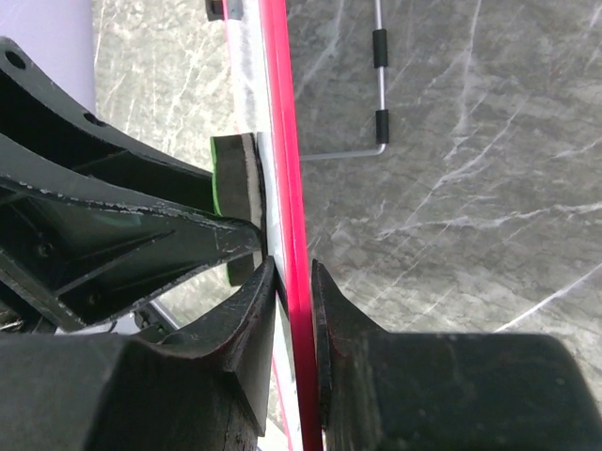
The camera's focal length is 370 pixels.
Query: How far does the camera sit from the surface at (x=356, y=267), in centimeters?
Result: Roughly 34.1 cm from the viewpoint.
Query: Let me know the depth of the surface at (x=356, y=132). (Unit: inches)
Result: Depth: 12.2 in.
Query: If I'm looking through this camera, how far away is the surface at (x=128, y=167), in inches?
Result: Close to 6.3 in.
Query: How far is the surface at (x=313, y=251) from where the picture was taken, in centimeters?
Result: Estimated at 37.0 cm.
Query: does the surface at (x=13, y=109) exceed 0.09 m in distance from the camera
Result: yes
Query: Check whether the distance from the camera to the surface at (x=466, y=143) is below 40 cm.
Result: yes
